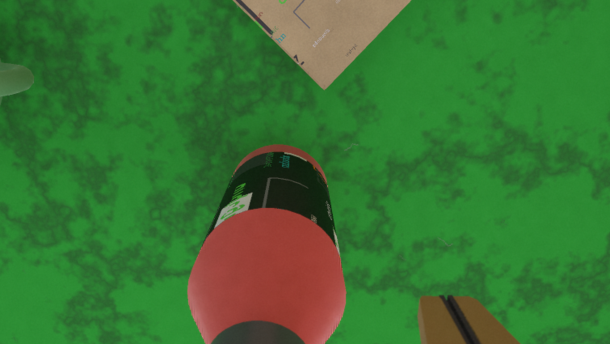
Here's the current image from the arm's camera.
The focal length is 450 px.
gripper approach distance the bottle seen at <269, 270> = 3.9 cm
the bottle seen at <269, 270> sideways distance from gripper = Left: 3.9 cm
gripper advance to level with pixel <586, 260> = 15.7 cm
